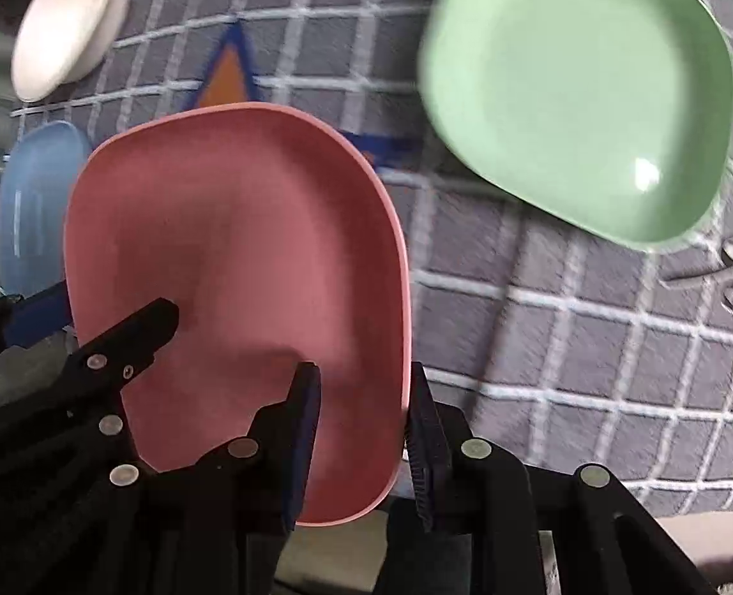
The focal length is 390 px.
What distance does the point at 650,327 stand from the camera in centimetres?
17.9

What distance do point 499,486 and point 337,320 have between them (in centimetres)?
7.6

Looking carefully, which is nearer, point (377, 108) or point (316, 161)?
point (316, 161)

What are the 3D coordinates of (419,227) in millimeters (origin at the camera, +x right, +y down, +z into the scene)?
(30, -39, 217)

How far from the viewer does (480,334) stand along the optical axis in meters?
0.210

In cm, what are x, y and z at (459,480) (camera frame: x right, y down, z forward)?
(1.9, 3.8, 7.4)

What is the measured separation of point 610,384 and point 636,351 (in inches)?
0.94

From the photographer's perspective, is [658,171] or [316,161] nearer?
[316,161]

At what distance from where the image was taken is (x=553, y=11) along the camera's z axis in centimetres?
17.4

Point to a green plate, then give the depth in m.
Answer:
[578, 78], 0.178 m

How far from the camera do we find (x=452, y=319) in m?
0.213

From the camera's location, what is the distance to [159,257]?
0.444ft

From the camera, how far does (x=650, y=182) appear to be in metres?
0.172

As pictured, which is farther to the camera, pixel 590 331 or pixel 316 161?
pixel 590 331

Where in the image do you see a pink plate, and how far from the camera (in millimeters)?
[237, 245], 128 millimeters

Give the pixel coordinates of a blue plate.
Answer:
(34,214)

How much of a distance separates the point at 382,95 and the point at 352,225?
0.462ft

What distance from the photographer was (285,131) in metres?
0.105

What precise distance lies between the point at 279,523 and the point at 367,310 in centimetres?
7.1

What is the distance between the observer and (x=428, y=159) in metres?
0.211
